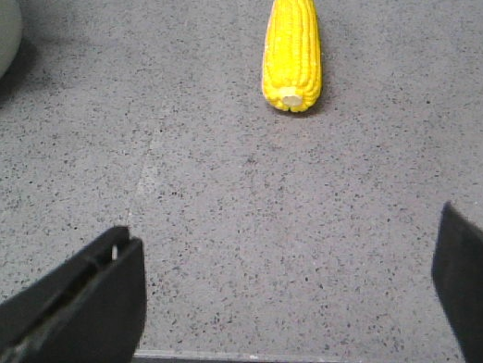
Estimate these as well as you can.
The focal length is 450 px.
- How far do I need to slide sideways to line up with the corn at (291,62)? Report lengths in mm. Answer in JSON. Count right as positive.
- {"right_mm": 7}
